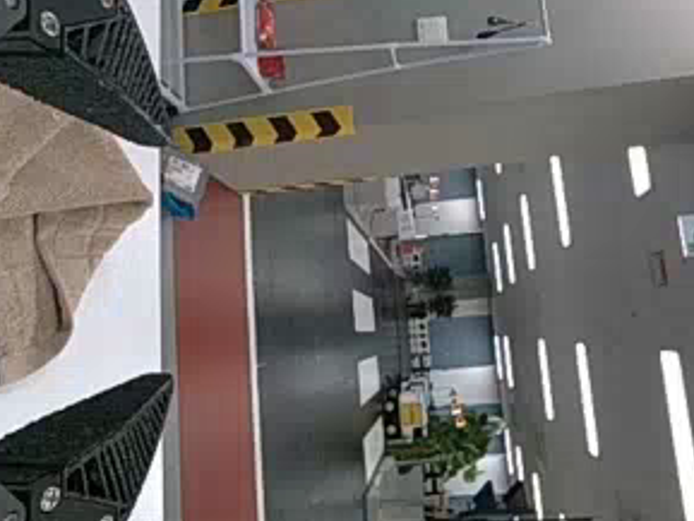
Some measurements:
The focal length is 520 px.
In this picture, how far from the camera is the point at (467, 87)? 207.6 cm
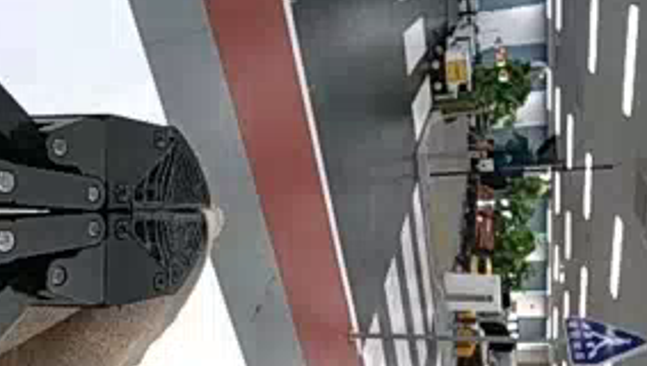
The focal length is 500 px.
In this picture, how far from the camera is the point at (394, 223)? 528.1 cm
